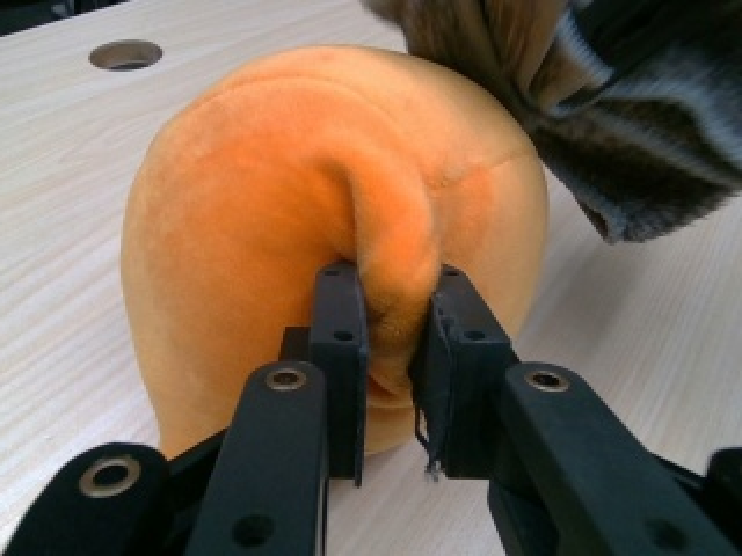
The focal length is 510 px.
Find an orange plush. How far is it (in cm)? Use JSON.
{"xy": [344, 156], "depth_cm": 9.2}
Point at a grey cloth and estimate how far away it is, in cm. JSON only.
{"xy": [696, 126], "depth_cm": 12.8}
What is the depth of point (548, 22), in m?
0.128
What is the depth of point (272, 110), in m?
0.097
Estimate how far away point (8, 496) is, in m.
0.157
